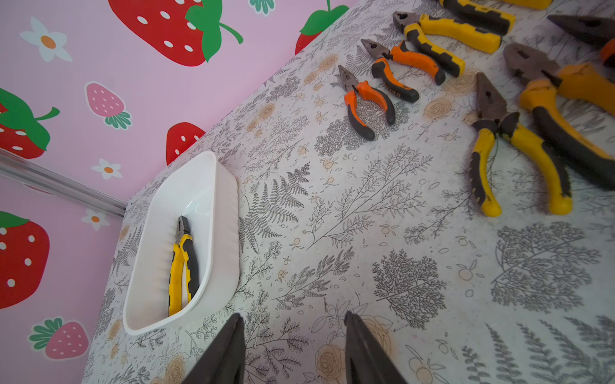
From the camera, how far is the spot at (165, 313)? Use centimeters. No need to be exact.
~31 centimeters
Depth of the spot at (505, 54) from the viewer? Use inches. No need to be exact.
~9 inches
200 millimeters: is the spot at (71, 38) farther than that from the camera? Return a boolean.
True
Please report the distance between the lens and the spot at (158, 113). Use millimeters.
~512 millimeters
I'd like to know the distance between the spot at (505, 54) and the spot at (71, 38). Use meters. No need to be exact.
~0.66 meters
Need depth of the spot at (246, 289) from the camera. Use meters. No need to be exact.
~0.28 meters
